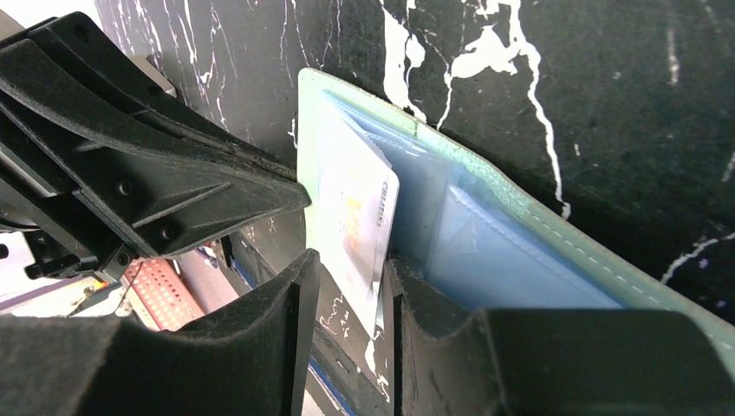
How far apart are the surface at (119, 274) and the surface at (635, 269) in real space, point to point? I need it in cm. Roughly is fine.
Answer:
20 cm
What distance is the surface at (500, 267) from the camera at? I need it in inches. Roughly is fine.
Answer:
4 in
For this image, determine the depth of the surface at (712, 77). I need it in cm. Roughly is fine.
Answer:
6 cm
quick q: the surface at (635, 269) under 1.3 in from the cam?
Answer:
no
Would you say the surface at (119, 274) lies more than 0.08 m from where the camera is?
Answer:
yes
